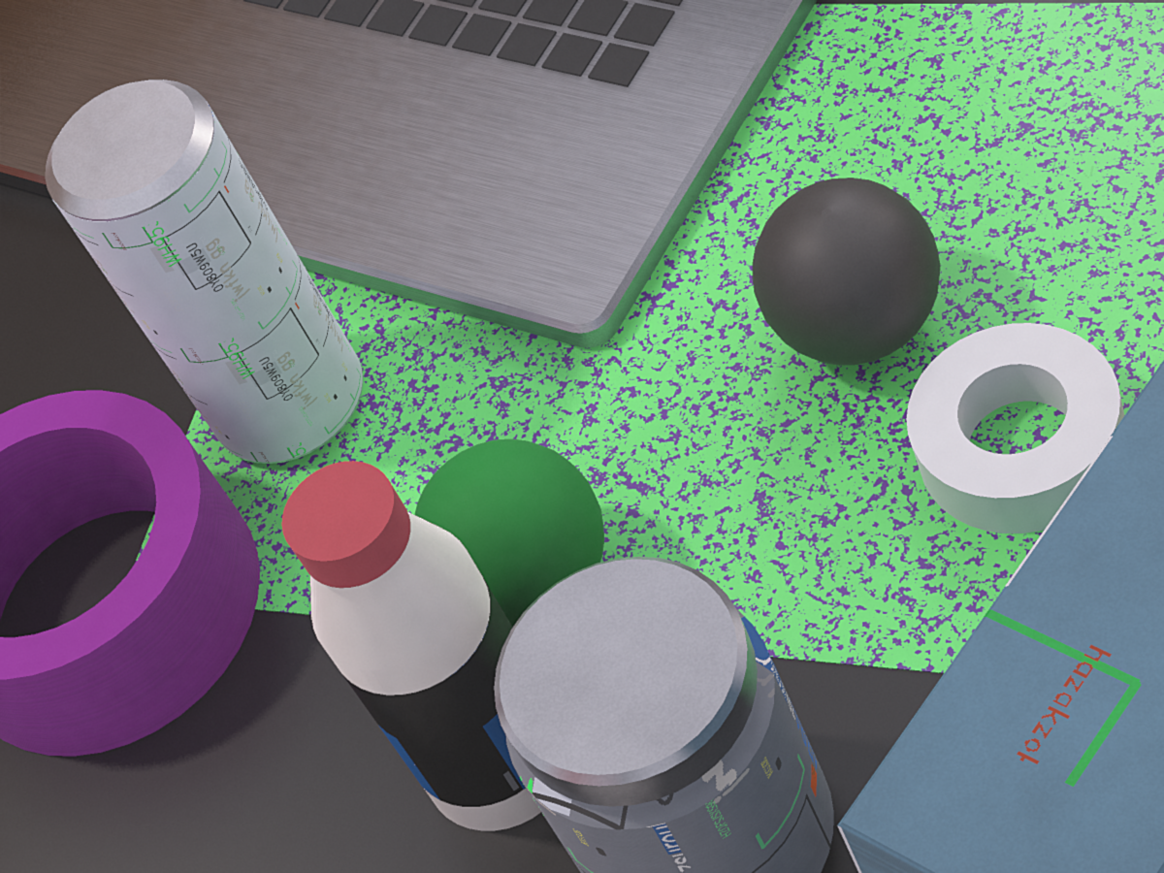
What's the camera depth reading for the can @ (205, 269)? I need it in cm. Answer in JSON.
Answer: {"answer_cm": 77.6}
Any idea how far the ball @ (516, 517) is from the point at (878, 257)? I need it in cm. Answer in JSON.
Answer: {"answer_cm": 13.1}
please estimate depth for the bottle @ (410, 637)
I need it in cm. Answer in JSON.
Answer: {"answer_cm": 67.7}
